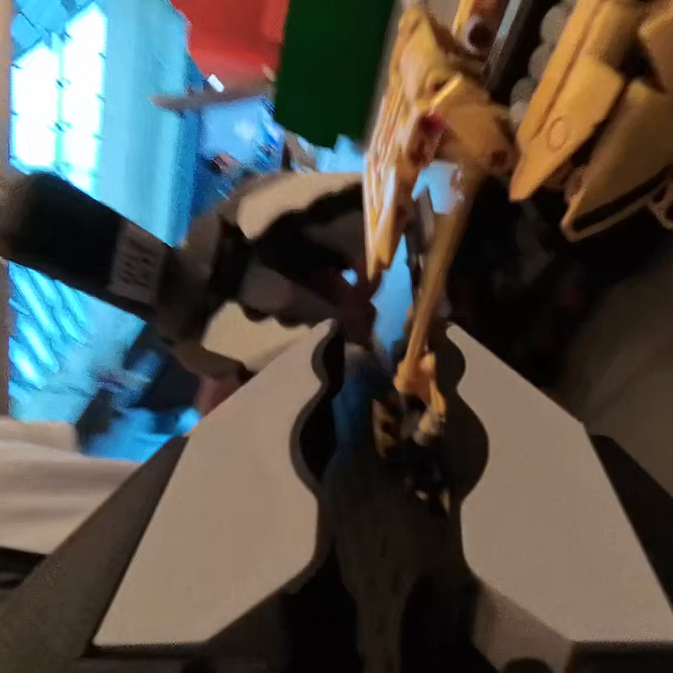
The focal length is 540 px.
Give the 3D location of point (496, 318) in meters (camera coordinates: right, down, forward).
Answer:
(0.054, -0.005, 0.174)

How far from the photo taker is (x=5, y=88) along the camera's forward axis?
16.211ft

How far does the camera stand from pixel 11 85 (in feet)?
16.310

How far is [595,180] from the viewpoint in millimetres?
104

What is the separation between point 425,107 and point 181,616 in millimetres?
116

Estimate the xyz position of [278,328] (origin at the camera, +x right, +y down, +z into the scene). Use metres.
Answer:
(-0.022, -0.002, 0.234)

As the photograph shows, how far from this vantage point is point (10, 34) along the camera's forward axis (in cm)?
486.9

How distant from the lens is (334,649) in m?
0.252

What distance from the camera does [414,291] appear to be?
188 millimetres

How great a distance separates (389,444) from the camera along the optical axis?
0.235 metres

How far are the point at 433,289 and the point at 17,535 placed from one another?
0.250 meters

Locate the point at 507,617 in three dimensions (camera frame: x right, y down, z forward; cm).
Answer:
(2.1, 3.5, 6.2)

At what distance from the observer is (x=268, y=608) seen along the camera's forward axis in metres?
0.066

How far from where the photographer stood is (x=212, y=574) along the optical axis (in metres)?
0.071

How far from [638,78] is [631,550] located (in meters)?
0.084
